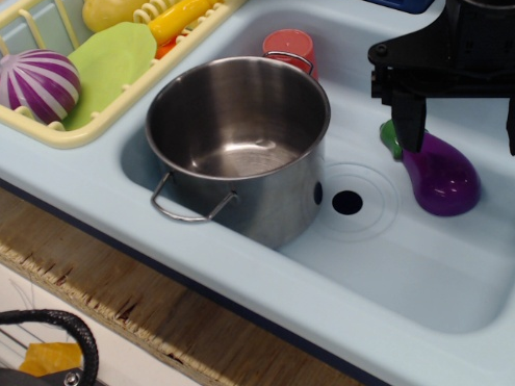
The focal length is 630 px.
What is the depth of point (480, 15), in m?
0.26
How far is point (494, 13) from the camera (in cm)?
24.4
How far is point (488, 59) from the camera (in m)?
0.28
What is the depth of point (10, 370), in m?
0.27
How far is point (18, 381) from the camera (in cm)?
26.3
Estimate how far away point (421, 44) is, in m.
0.29
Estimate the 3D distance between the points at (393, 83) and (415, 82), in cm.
1.1
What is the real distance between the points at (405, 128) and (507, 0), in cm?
9.2
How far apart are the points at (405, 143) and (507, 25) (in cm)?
8.8
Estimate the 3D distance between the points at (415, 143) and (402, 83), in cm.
4.1
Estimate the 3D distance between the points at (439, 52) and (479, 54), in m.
0.02
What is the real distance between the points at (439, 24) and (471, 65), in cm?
3.1
